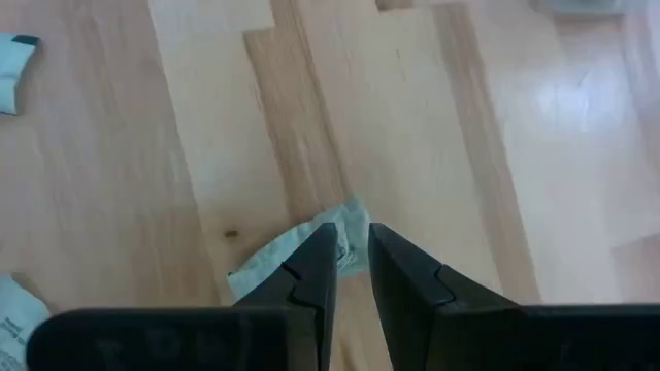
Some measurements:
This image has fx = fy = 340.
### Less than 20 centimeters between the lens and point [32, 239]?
Yes

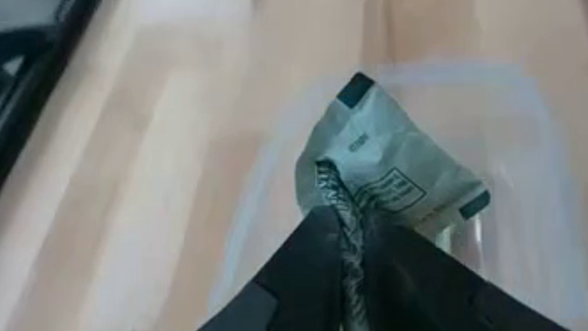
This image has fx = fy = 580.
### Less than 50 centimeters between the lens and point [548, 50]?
Yes

